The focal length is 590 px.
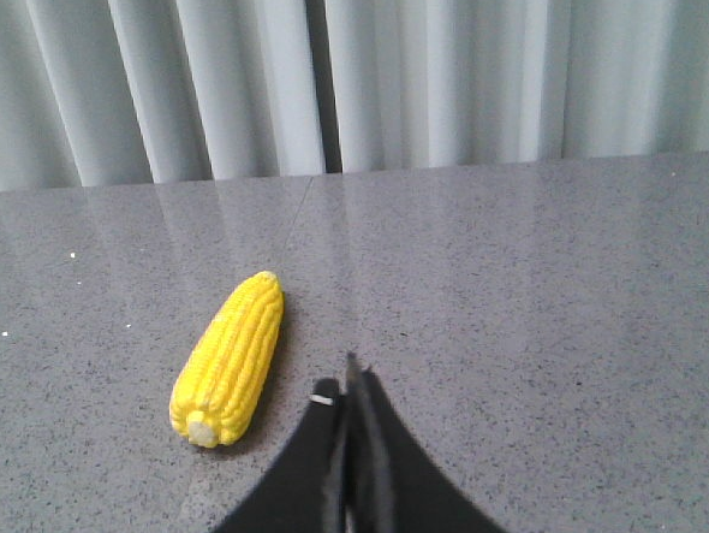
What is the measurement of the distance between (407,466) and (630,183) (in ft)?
2.17

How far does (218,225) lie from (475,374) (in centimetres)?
36.5

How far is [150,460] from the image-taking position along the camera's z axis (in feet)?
1.19

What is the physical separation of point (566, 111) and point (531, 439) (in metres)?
0.50

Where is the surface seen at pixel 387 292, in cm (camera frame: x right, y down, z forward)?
(2.8, 2.3, 50.6)

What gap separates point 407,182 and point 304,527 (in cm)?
67.6

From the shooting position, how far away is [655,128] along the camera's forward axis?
28.27 inches

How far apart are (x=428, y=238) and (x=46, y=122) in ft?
1.87

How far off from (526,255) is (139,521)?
14.90 inches

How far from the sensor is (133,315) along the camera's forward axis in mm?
506

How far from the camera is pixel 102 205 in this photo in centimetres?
74.7

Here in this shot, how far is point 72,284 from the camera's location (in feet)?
1.86

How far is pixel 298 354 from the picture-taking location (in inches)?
17.39

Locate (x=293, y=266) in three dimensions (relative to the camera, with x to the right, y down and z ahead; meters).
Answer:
(-0.058, 0.000, 0.561)

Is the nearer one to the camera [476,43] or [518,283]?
[518,283]

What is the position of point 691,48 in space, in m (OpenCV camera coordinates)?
(0.381, -0.246, 0.682)

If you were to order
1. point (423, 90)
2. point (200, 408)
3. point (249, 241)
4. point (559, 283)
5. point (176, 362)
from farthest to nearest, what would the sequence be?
point (423, 90) > point (249, 241) > point (559, 283) > point (176, 362) > point (200, 408)

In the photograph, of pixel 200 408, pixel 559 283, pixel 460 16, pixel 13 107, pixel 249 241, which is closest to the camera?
pixel 200 408

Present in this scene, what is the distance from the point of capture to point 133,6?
0.69 meters

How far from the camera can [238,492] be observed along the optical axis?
1.104 feet

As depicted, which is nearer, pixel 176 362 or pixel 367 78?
pixel 176 362

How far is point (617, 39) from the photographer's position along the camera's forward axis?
681 mm

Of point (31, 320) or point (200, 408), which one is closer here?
point (200, 408)
